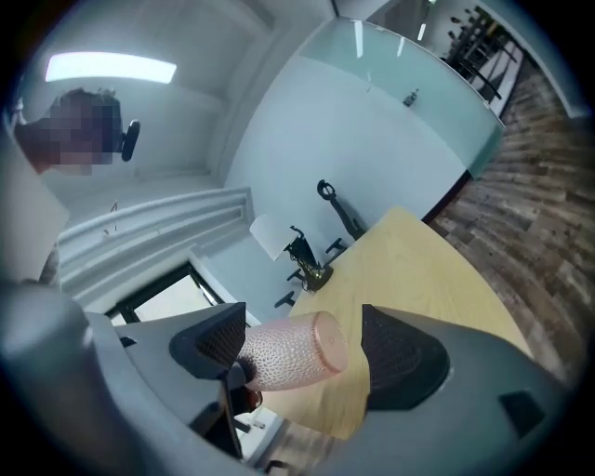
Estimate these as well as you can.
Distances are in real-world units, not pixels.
A straight line from the point at (174, 215) to the point at (230, 349) would be 1.62 meters long.
Out of the point at (266, 152) and the point at (208, 142), closest to the camera is the point at (266, 152).
From the camera's viewpoint, the closer of the point at (230, 223) and the point at (174, 215) is the point at (174, 215).
Between the point at (230, 349) and the point at (230, 198), the greater distance from the camera belongs to the point at (230, 198).
The camera depth at the point at (337, 188) is 1.45 meters.
A string stretched from the point at (266, 152) to the point at (337, 188) would measure 1.01 meters.
